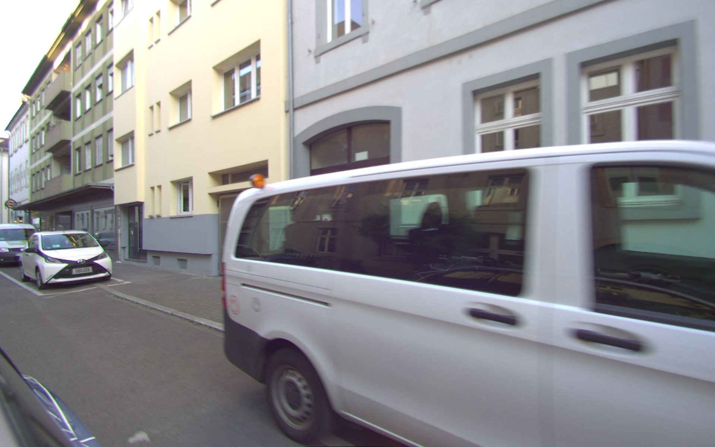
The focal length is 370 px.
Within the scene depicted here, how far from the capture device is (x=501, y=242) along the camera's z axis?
169 centimetres

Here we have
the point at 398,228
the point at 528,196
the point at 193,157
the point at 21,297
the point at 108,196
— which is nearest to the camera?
the point at 528,196

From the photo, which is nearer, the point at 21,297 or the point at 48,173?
the point at 21,297

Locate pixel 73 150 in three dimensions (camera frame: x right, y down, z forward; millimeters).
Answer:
(-15762, -3941, 21057)

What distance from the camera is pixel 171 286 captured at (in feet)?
31.3

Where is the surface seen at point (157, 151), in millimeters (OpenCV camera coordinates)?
(-6835, -2424, 13036)

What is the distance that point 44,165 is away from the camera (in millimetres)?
26337

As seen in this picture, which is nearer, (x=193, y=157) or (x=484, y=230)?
(x=484, y=230)

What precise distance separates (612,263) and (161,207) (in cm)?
1358

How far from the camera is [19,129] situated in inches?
1330

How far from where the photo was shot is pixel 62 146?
22.9 metres

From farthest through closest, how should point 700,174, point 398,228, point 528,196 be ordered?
point 398,228, point 528,196, point 700,174

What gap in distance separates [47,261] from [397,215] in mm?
10897

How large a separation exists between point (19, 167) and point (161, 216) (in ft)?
104

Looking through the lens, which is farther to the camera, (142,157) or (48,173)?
(48,173)

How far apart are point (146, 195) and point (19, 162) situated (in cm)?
3101

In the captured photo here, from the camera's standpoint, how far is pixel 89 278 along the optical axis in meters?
9.86

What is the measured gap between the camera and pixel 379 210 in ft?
6.95

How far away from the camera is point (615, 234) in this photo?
1.36 metres

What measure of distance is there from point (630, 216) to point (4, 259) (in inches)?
812

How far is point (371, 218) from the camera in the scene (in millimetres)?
2235

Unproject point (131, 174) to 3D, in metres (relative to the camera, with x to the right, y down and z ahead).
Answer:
(-8.29, -1.75, 13.98)

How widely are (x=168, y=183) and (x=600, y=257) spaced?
13.1 metres
